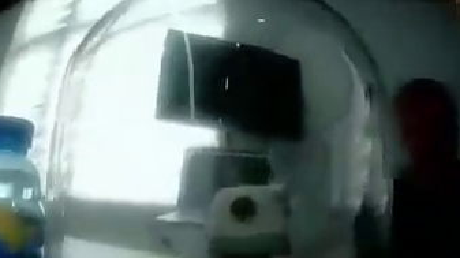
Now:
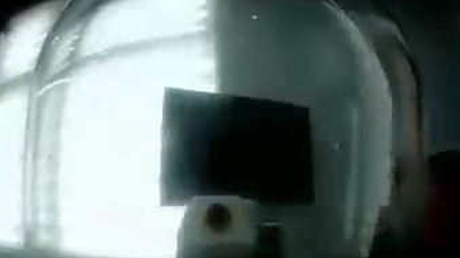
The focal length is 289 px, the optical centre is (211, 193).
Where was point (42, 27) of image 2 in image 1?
out of view
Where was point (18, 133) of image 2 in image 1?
[36, 87]
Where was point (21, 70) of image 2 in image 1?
[44, 31]
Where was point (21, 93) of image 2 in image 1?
[42, 52]
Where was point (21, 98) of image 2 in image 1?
[41, 58]
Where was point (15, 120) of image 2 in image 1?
[35, 77]
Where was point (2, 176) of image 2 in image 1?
hidden
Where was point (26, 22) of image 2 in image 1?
out of view
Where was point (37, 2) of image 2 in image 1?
out of view
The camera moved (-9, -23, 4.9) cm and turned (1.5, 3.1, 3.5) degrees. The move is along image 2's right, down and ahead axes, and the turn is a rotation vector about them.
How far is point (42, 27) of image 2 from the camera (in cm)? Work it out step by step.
Match in image 1: out of view, so can't triangulate
Depth ≈ 162.7 cm
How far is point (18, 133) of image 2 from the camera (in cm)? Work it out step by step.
Match in image 1: (36, 87)
Lens distortion: too large to triangulate
Depth ≈ 157.1 cm
